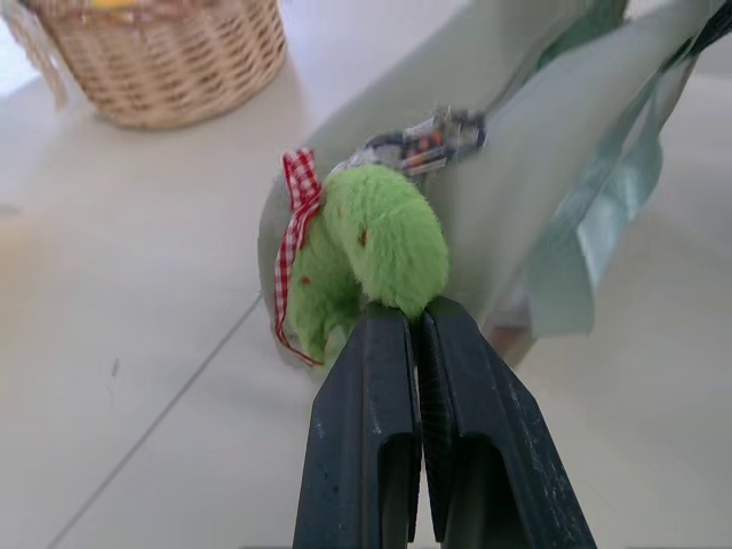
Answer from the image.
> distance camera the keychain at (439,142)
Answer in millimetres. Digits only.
114
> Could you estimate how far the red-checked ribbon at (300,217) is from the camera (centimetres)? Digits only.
10.6
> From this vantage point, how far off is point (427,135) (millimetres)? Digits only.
114
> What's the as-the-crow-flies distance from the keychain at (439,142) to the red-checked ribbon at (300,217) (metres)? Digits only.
0.040
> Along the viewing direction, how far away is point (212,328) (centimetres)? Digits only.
26.7
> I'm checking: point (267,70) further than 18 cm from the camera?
yes
